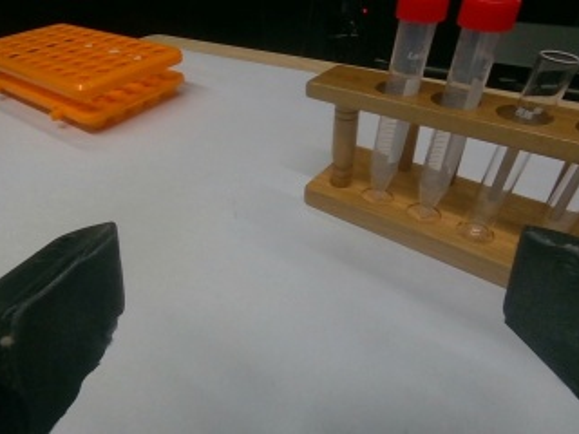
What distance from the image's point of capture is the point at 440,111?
0.183m

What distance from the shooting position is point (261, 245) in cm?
24.0

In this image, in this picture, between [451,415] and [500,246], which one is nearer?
[451,415]

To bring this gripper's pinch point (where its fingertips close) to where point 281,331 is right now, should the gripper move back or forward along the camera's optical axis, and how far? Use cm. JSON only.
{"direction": "forward", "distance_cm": 8.0}

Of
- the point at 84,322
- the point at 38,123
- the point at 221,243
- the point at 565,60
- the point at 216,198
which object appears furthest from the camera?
the point at 38,123

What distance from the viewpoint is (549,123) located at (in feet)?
0.553

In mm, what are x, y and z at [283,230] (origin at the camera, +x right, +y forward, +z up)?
(-4, 250, -9)

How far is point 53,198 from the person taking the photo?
0.285 m

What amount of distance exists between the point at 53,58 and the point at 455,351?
0.445 metres

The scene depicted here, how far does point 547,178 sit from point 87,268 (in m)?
0.310

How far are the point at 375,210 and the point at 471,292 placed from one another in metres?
0.068

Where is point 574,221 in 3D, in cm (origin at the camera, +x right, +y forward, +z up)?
(13.5, 19.2, -0.2)

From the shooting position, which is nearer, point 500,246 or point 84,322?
point 84,322

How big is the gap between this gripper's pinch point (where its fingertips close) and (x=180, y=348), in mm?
109

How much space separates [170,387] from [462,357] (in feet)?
0.431

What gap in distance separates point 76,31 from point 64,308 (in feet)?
1.751

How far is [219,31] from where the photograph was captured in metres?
1.587

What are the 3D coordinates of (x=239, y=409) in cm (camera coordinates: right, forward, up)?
(-2.1, 16.4, -8.1)

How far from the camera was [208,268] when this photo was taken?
0.743 ft

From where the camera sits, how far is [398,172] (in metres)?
0.267

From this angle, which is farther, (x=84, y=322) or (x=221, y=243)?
(x=221, y=243)

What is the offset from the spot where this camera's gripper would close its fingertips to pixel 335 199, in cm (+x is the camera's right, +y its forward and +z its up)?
(2.5, 13.9, 1.7)

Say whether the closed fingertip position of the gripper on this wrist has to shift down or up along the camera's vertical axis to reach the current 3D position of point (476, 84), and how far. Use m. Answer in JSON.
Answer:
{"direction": "up", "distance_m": 0.064}

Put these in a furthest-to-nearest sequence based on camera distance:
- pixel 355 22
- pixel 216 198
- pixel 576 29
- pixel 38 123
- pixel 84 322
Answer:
1. pixel 355 22
2. pixel 576 29
3. pixel 38 123
4. pixel 216 198
5. pixel 84 322

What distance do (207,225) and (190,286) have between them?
5.2 centimetres

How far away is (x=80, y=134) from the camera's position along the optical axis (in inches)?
14.25

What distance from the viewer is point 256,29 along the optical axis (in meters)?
1.545
